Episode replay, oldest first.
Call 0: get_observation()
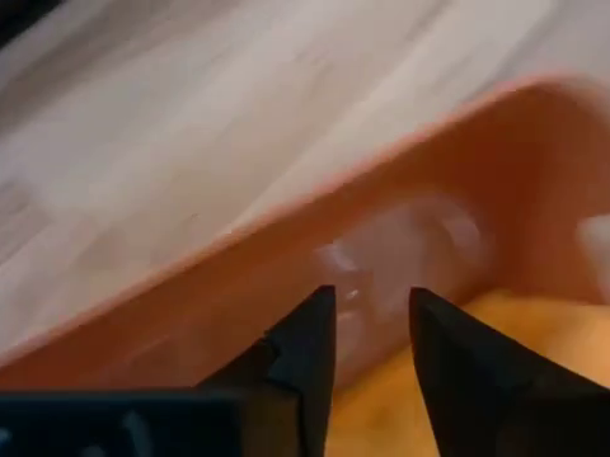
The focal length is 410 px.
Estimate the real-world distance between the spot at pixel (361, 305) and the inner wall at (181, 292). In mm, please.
71 millimetres
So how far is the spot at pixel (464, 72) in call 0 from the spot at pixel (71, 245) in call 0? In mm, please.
173 millimetres
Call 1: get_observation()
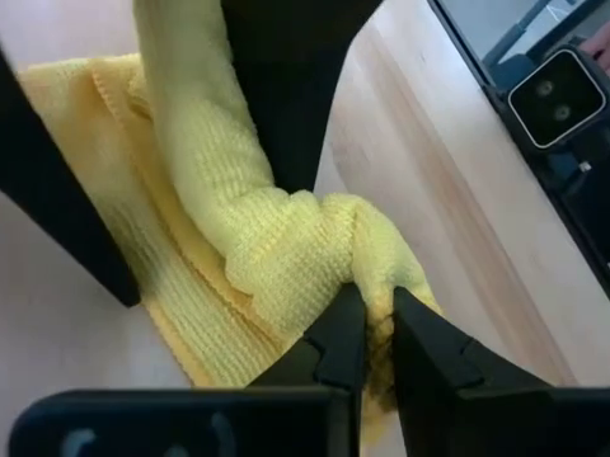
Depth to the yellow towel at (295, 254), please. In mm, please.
102 millimetres
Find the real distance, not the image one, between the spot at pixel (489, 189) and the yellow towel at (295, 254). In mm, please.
151 millimetres
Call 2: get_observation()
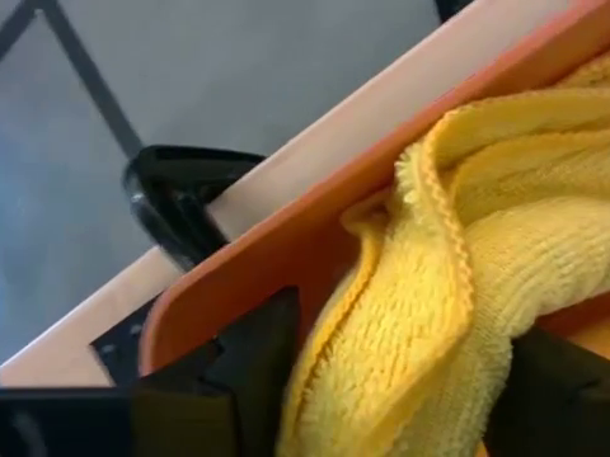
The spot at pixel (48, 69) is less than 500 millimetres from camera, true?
No
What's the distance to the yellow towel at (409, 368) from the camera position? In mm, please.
65 millimetres
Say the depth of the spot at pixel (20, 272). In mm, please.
1467 millimetres
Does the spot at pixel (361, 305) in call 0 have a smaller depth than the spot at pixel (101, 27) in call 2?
Yes
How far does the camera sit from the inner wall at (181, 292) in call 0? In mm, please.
158 millimetres
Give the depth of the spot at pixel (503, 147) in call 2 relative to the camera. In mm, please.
80 millimetres
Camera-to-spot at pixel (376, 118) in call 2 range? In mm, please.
153 millimetres
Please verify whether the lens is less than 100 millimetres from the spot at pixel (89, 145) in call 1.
No
